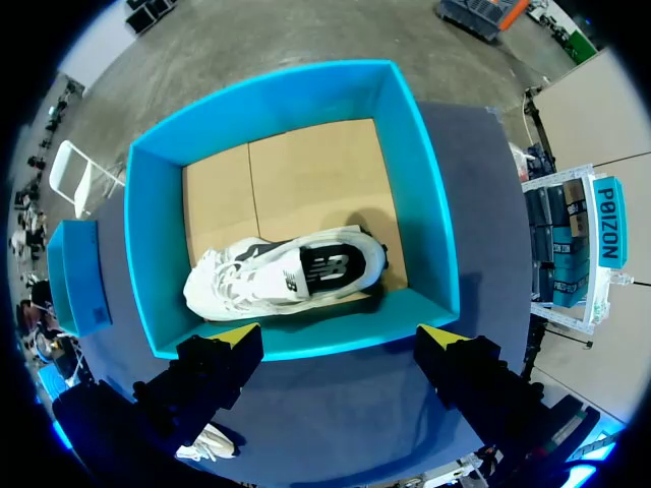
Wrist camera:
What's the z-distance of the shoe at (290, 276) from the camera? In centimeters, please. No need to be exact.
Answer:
22 cm
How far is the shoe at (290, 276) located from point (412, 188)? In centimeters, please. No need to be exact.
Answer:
17 cm
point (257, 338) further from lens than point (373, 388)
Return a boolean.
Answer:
False
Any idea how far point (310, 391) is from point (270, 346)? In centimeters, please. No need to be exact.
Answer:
20 cm
